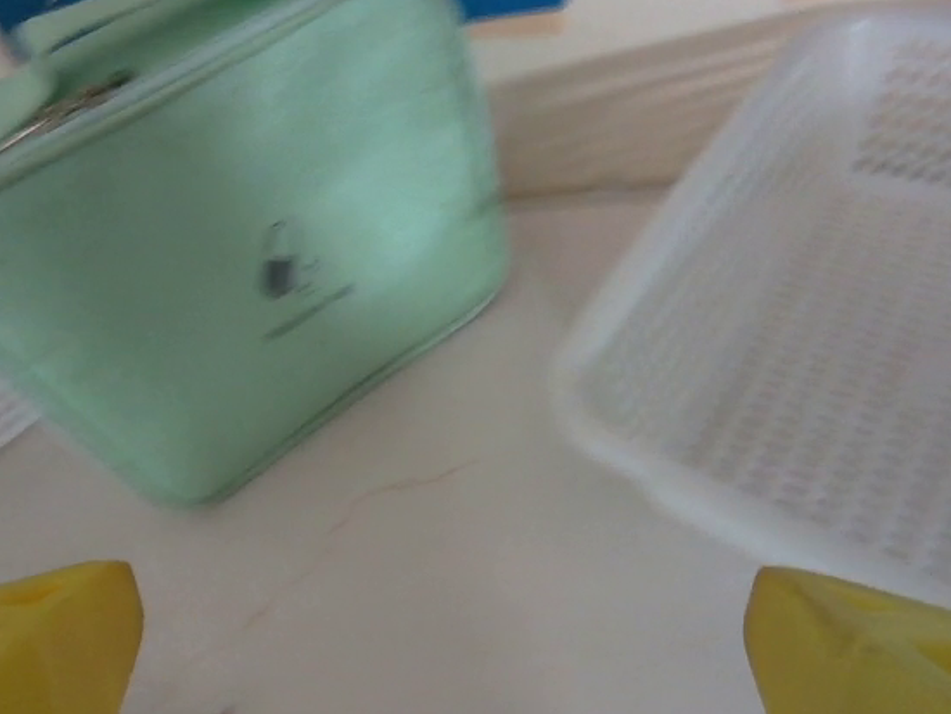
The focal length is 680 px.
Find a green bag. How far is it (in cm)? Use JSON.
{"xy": [232, 234], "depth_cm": 30.5}
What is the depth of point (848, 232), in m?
0.420
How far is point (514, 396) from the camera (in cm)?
40.4
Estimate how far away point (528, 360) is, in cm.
42.0
